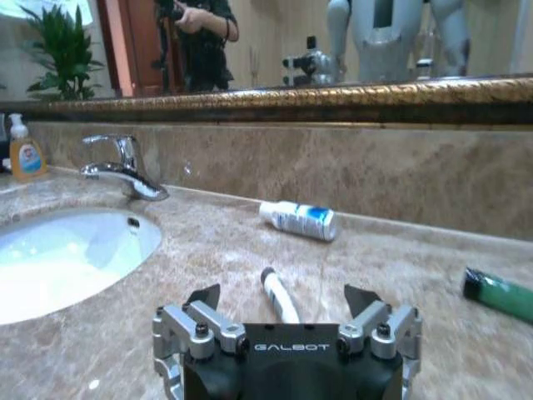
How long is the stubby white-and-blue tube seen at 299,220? 5.6 inches
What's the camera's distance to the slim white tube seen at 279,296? 12.2 inches
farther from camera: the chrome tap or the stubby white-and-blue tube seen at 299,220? The chrome tap
